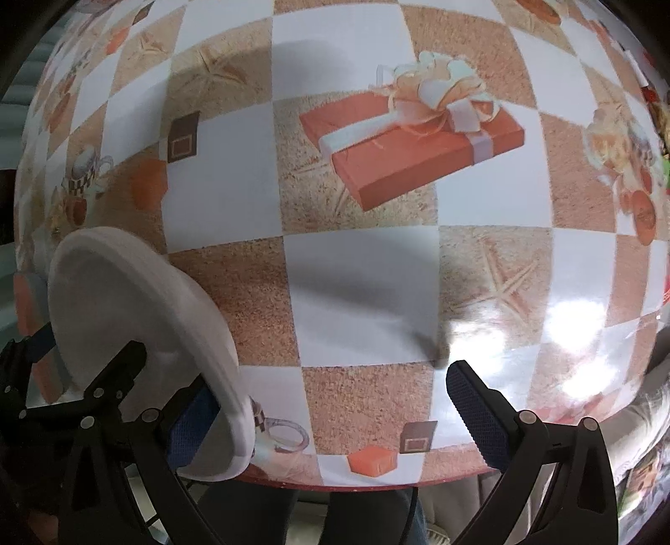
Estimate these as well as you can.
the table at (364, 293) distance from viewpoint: 10 cm.
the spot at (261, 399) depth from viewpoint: 12 cm.
